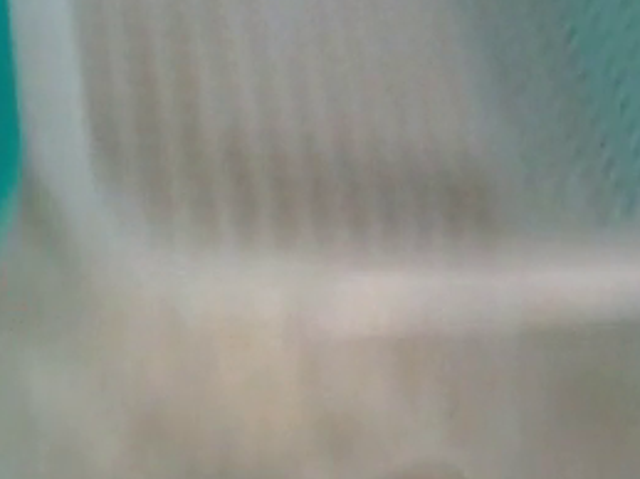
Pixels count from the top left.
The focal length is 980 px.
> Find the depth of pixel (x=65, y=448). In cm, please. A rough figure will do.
Around 30 cm.
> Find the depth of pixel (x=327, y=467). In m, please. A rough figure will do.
Around 0.34 m.
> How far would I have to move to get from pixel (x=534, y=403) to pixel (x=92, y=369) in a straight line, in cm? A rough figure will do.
Around 18 cm.
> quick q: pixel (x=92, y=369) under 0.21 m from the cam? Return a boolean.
False
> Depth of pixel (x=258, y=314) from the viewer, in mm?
Around 351 mm.
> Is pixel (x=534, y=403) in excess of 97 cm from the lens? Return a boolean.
False
